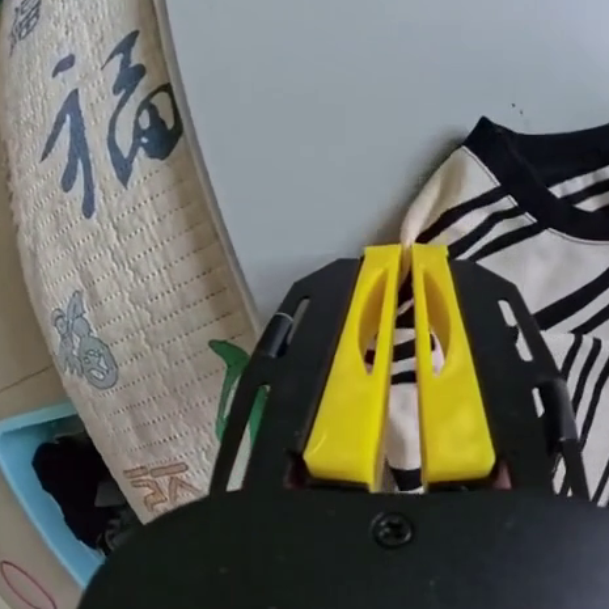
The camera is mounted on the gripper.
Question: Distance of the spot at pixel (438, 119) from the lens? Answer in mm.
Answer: 157

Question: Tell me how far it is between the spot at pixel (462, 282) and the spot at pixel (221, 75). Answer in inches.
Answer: 6

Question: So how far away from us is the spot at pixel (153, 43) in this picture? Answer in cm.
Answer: 18

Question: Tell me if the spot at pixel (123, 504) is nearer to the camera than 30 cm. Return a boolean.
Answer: true

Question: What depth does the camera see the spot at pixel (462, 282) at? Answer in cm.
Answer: 10

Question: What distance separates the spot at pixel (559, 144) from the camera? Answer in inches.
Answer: 6

